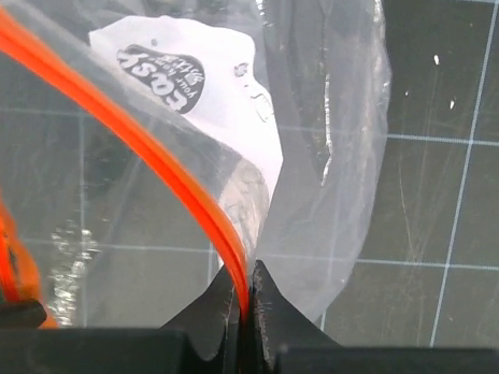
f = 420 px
Depth-wise, along the approach, the bag at column 272, row 131 lies in front of the fingers by 7.2 inches.
Seen from the wrist camera, the bag at column 272, row 131 is offset from the fingertips by 0.7 inches right.
